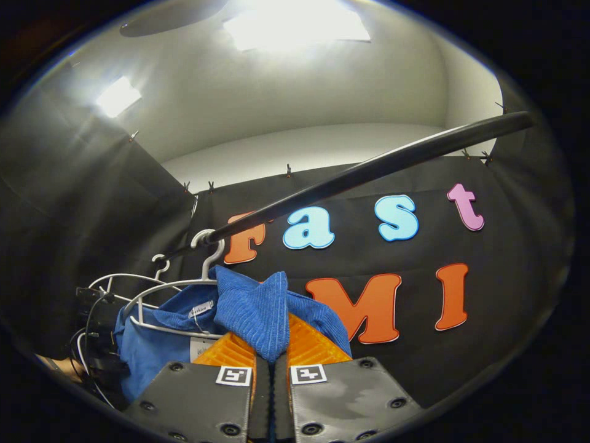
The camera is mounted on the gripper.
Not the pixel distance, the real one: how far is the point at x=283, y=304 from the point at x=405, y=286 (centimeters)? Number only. 72.8
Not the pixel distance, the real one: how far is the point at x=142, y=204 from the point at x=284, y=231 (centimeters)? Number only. 86.5
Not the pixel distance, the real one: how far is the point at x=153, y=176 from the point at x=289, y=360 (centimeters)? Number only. 136.3
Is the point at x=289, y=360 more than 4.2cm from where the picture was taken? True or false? True.
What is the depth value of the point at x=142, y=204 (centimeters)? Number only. 90.8
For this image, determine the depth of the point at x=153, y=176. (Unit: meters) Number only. 1.004
